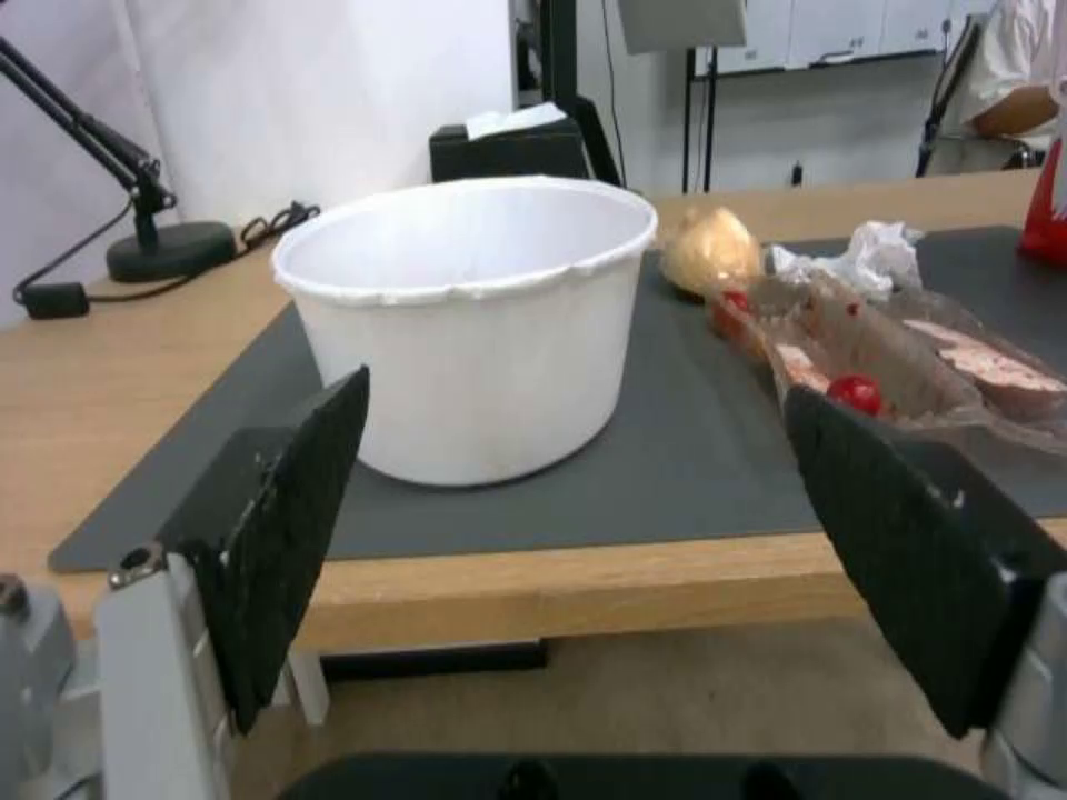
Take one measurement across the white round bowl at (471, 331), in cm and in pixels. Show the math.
Physical size ≈ 17.7 cm
Opposite edges: (314, 354), (632, 309)
Size in pixels = √((632 - 314)² + (354 - 309)²) = 321 px
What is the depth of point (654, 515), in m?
0.28
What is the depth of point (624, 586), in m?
0.26
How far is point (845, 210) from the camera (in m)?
0.70
